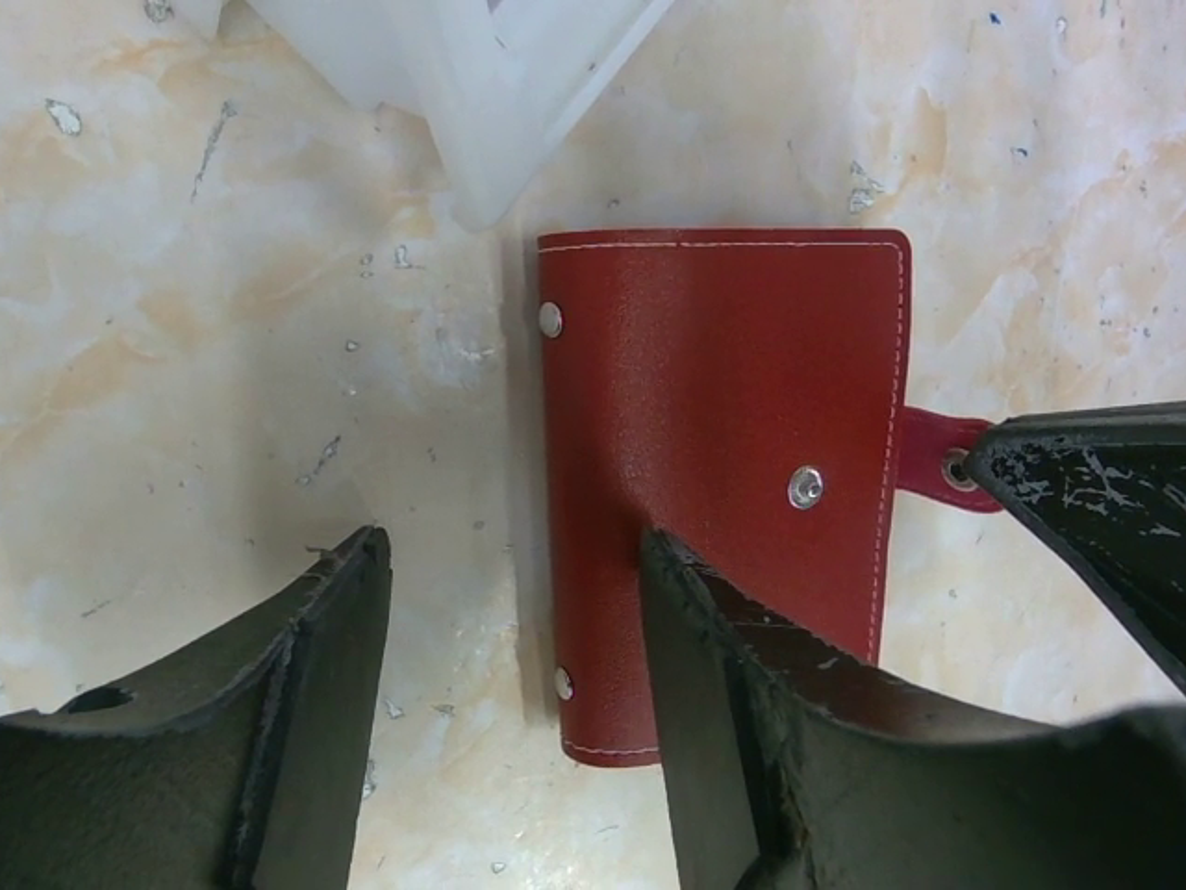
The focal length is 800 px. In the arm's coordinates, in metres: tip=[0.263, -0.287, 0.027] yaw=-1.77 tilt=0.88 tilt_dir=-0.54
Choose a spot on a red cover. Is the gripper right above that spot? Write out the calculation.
Red cover: pixel (725, 356)
Spot straight below the gripper: (485, 536)
Error right in the picture ≈ 0.041 m
Error up in the picture ≈ 0.037 m
Picture right, in the arm's axes = (cos(yaw), sin(yaw)) = (cos(-1.77), sin(-1.77)) = (-0.198, -0.980)
Picture up, in the arm's axes = (-sin(yaw), cos(yaw)) = (0.980, -0.198)
Move = error right · picture right + error up · picture up = 0.041 · (-0.198, -0.980) + 0.037 · (0.980, -0.198) = (0.028, -0.048) m
Goal = tip + move = (0.263, -0.287) + (0.028, -0.048) = (0.291, -0.335) m
Length of the move = √(0.028² + (-0.048)²) = 0.056 m
Lined up (within 0.02 m)? 0.056 ≥ 0.02, so no
